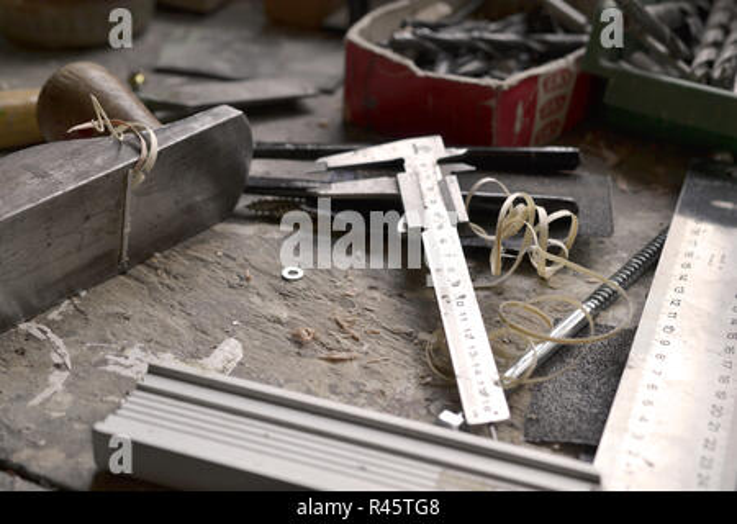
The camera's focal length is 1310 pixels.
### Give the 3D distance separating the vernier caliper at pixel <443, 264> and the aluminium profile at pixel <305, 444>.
About 15.8 centimeters.

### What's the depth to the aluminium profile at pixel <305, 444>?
Estimated at 62.5 centimeters.

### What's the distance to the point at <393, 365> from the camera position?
I'd estimate 70.6 centimeters.

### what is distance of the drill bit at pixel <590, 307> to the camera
It's 73.4 centimeters away.

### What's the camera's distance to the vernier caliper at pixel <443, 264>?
Estimated at 73.7 centimeters.

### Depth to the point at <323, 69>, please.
Looks like 105.7 centimeters.

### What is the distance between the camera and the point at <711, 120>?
87.6 centimeters.

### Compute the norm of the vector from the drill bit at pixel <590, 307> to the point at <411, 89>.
Somewhere around 23.7 centimeters.

